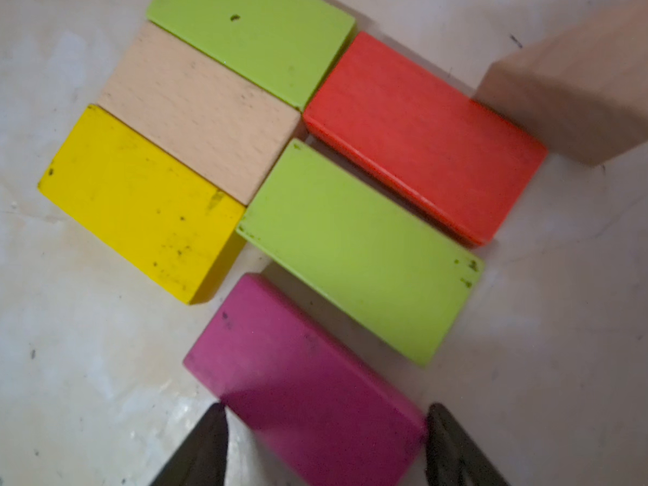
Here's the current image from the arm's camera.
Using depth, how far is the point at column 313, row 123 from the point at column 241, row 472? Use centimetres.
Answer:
Around 9.6 cm.
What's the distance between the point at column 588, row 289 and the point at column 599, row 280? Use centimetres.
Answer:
Around 0.4 cm.
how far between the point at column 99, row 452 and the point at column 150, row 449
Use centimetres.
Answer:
Around 1.6 cm.
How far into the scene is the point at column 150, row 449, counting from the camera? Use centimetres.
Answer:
Around 11.3 cm.
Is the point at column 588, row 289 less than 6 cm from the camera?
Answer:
No.
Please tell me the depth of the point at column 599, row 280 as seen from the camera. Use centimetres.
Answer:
Around 10.3 cm.
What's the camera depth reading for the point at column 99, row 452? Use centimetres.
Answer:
Around 11.4 cm.
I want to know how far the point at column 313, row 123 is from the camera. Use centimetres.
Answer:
Around 10.1 cm.
